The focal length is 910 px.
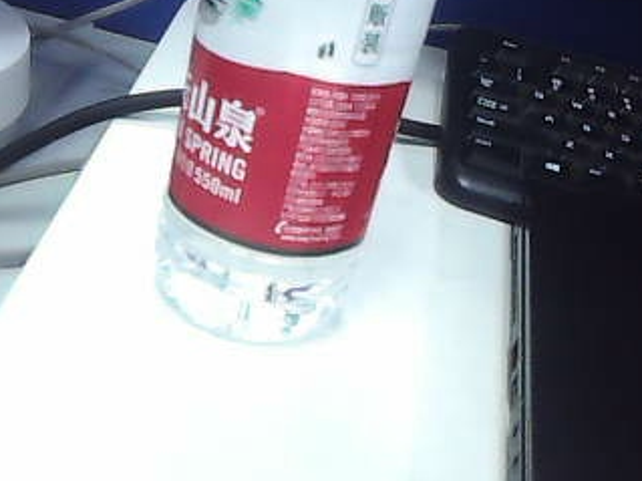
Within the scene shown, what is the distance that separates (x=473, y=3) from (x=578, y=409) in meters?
0.37

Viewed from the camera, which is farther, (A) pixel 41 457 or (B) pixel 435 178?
(B) pixel 435 178

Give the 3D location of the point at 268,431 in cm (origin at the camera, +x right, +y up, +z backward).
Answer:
(-1.4, -5.1, -24.6)

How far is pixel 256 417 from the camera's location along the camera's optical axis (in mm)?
249

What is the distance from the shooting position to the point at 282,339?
27.7 cm

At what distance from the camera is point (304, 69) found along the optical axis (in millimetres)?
235

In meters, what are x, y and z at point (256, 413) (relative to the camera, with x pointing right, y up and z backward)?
(-0.018, -0.047, -0.250)

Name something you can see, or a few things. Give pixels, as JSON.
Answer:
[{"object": "water bottle", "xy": [298, 105]}]

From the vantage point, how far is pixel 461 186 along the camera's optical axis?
1.273 ft

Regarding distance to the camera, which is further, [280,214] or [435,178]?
[435,178]

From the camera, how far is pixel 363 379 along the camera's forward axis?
27.3 cm

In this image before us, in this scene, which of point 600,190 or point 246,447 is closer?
point 246,447

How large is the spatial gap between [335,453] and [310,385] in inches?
1.05

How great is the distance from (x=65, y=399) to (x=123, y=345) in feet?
0.09

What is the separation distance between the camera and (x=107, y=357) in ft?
0.83

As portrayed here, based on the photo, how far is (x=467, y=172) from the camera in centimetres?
39.3

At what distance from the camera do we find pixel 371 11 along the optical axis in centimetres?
23.0
